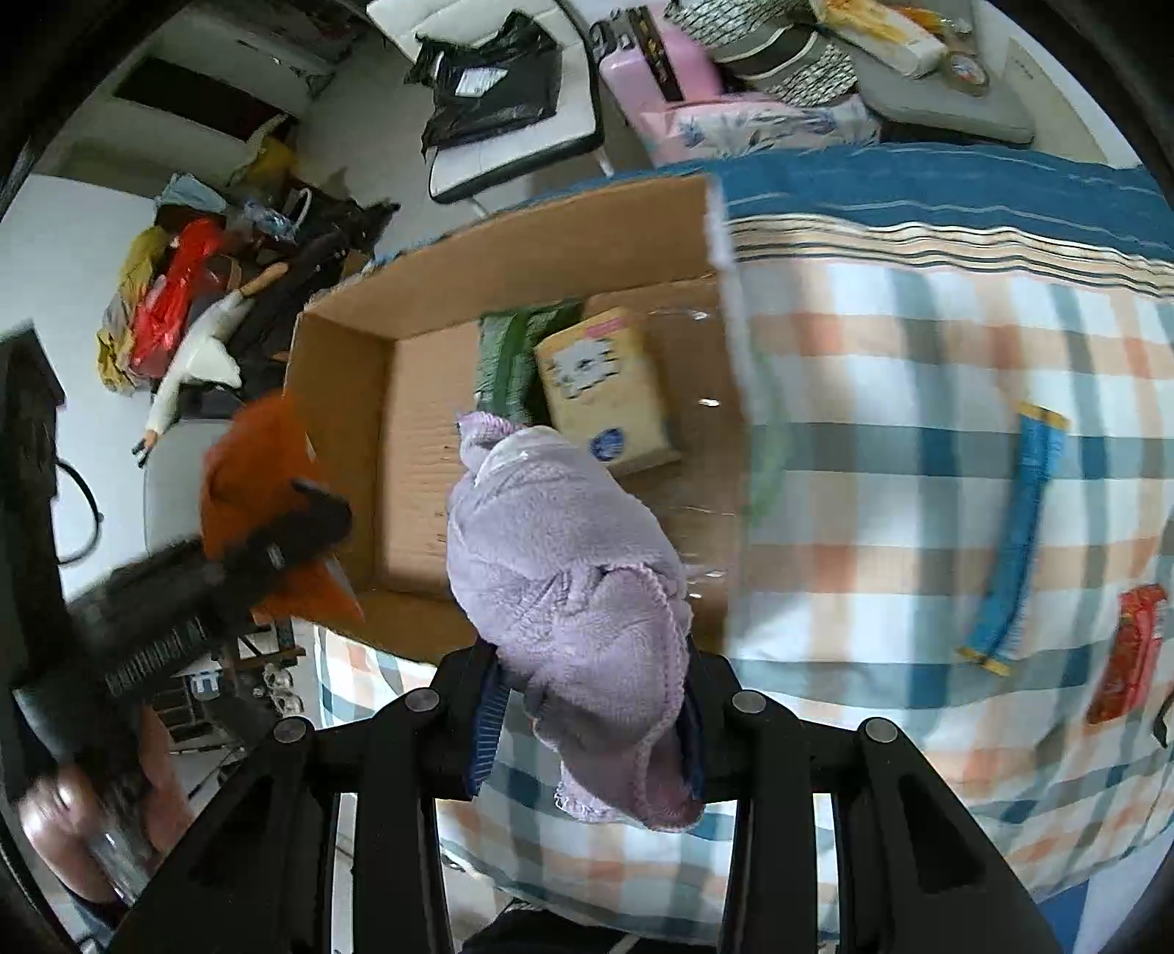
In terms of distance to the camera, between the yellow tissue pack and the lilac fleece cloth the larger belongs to the yellow tissue pack.
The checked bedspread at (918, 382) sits 220 mm from the camera.
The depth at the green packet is 286 mm.
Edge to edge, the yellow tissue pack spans 67 mm.
